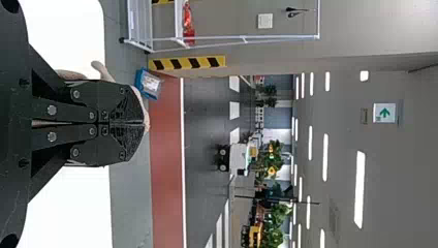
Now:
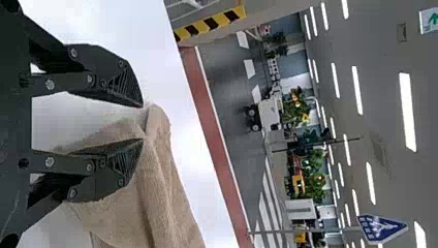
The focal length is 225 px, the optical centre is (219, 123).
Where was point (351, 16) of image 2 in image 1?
[331, 90]
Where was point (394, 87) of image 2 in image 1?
[352, 162]
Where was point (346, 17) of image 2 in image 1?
[327, 89]
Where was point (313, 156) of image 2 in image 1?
[277, 211]
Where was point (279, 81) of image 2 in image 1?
[262, 129]
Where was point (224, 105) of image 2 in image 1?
[195, 138]
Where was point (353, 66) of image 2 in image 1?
[326, 134]
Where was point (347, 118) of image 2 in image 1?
[313, 181]
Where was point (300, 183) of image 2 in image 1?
[256, 235]
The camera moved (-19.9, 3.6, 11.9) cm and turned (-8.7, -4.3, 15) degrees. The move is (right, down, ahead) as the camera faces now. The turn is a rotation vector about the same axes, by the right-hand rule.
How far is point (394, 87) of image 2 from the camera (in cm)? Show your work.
In image 1: (352, 162)
Lens distortion: small
Corrected for the turn = (352, 162) rotated by (8.7, 4.3, -15) degrees = (377, 89)
Parallax in x = 377 - 394 = -17 px
Pixels from centre = 377 - 219 = 158 px
Depth = (focal length * move right - pixels from centre * move ahead) / parallax = (225 * (-19.9) - 158 * 11.9) / (-17) = (-4477.5 - 1880.2) / (-17) = -6357.7 / (-17) = 374.0 cm
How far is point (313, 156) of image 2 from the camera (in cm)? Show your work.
In image 1: (277, 211)
Lens distortion: small
Corrected for the turn = (277, 211) rotated by (8.7, 4.3, -15) degrees = (309, 156)
Parallax in x = 309 - 313 = -4 px, too small to triangulate
Depth ~ 1335.8 cm
